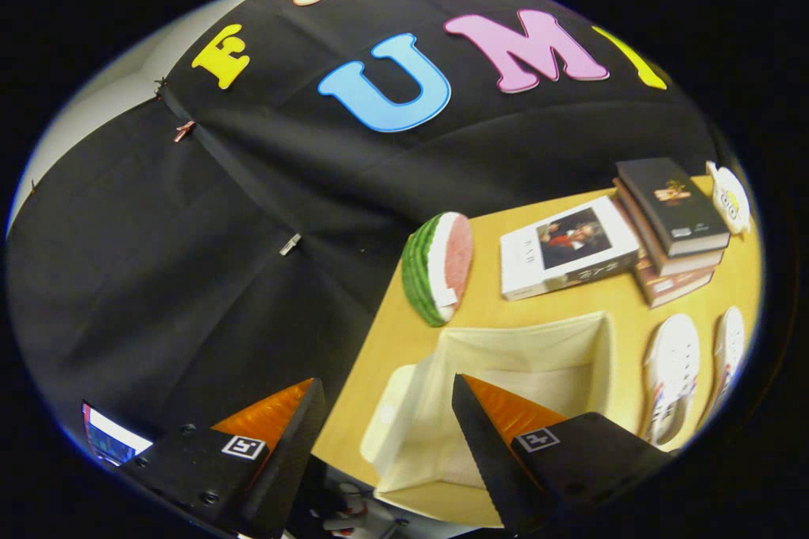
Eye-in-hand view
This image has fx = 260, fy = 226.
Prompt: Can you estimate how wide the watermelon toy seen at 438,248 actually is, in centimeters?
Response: Around 14.3 centimeters, I'd say.

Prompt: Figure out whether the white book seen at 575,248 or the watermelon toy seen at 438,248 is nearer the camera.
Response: The white book, by the look of it.

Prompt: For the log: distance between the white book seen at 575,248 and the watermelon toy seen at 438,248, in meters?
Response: Around 0.275 meters, point to point.

